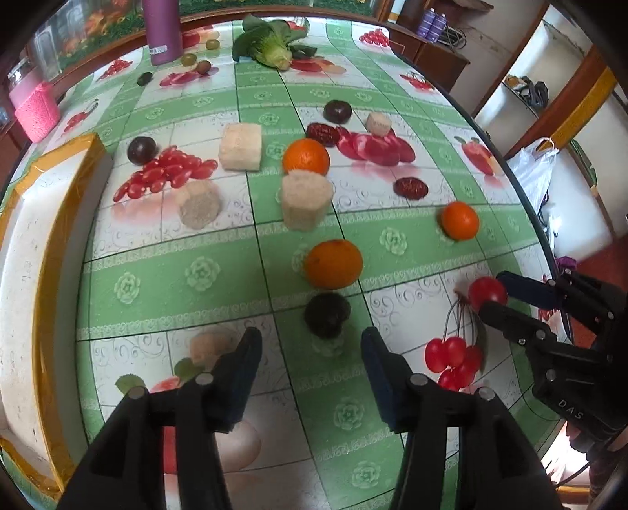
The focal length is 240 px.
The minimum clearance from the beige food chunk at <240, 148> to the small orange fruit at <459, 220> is 145mm.
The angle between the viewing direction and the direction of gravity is 25°.
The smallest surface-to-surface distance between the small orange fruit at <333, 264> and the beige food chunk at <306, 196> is 17mm.
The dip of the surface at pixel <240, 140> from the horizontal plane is 26°.
